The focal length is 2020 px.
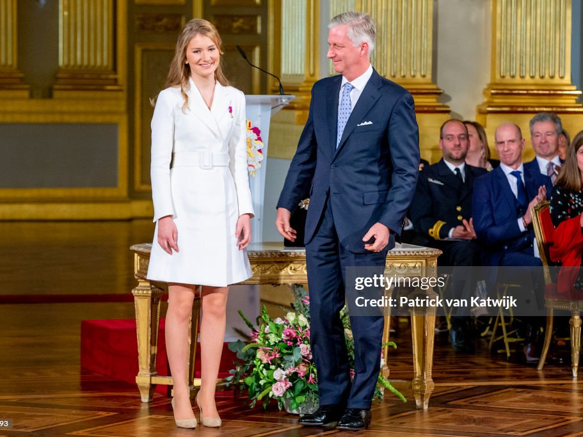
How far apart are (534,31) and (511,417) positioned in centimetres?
687

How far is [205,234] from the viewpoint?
7.64 meters

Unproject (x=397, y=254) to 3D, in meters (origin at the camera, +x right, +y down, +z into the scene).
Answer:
(0.46, 0.15, 8.66)

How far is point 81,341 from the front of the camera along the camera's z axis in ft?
34.3

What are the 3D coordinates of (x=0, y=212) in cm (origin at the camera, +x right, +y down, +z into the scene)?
(-374, -7, 2600)

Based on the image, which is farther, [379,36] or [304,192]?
[379,36]

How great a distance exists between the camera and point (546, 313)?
425 inches

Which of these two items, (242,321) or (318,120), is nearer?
(318,120)

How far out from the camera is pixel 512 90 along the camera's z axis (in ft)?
48.3

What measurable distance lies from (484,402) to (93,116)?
59.7 ft

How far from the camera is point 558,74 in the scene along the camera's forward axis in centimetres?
1486

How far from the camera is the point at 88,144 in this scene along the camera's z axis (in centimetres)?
2671

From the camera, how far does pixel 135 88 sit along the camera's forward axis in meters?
27.6

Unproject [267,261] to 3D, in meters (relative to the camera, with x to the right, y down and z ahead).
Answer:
(-0.10, 0.18, 8.60)

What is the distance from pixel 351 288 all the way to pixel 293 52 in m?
7.56

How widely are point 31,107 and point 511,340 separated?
15.7 meters

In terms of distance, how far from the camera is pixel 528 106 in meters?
14.8

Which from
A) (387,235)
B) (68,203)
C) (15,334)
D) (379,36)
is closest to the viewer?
(387,235)

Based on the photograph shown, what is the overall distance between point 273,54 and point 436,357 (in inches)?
613

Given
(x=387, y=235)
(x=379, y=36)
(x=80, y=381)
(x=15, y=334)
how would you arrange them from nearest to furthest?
(x=387, y=235) → (x=80, y=381) → (x=15, y=334) → (x=379, y=36)

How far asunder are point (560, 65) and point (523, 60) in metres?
0.28

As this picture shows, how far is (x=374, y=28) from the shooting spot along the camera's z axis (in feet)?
24.8

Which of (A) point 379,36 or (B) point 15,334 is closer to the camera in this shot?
(B) point 15,334
